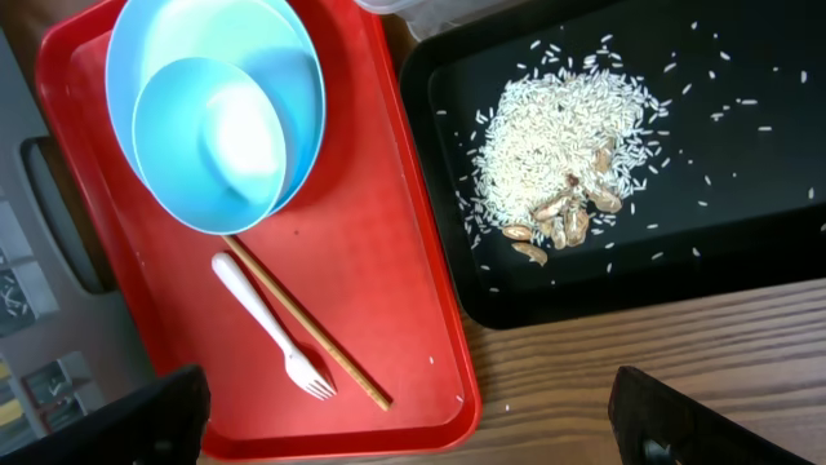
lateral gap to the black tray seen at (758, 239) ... Right: 0.217 m.
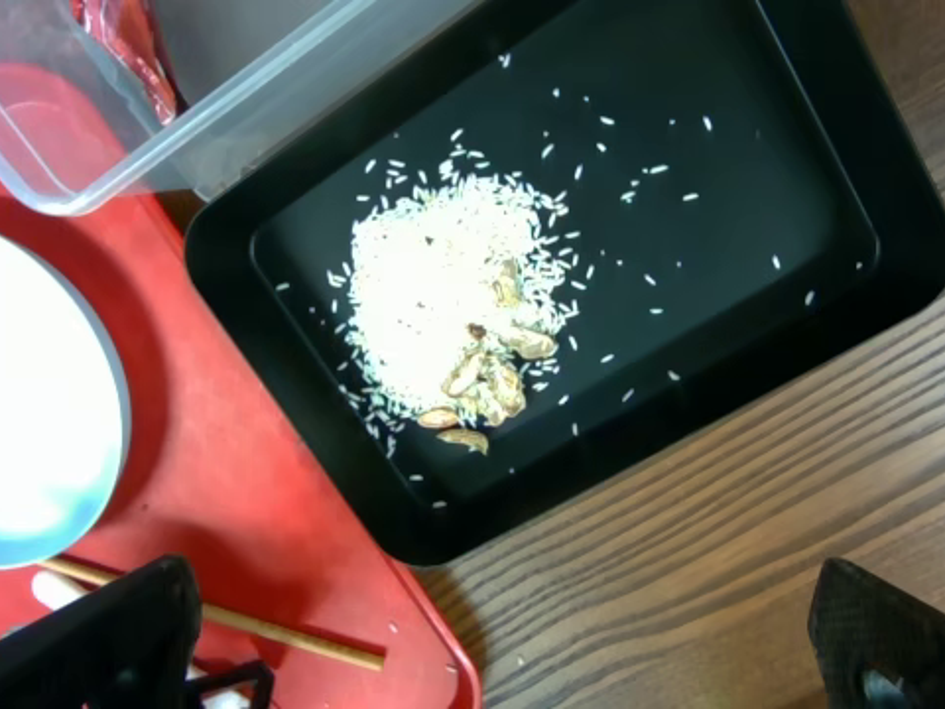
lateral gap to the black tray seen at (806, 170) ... Right: 0.128 m.
